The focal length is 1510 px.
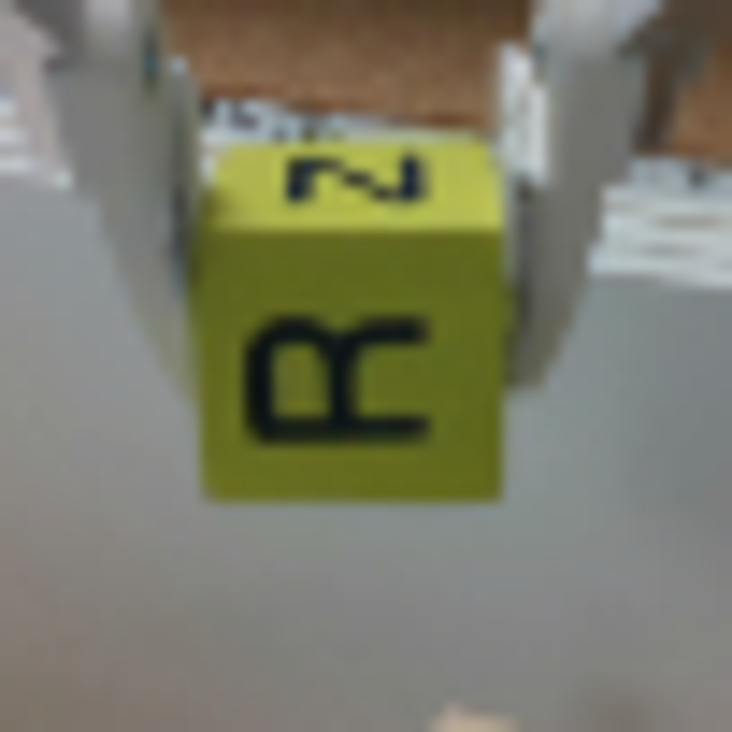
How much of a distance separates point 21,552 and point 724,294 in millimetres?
201

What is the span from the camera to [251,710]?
1.303ft

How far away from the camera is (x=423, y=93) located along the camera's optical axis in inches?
16.18

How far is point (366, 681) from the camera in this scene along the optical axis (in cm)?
37.7

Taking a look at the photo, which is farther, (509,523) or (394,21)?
(394,21)

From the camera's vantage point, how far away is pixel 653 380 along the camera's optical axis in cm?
31.7

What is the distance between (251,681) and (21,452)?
83 mm

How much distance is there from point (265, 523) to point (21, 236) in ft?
0.296

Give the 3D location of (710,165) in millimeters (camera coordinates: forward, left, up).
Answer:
(354, -81, 48)

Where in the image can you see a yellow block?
[351,322]

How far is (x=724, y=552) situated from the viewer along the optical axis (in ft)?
1.077

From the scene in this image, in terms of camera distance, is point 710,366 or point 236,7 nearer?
point 710,366

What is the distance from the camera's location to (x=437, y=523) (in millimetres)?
351

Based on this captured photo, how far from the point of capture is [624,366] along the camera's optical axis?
319 mm

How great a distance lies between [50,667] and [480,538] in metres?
0.138

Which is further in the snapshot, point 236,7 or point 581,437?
point 236,7

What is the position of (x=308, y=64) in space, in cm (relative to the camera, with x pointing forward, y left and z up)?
(42.9, 1.6, 8.6)

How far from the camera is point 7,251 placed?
1.181ft
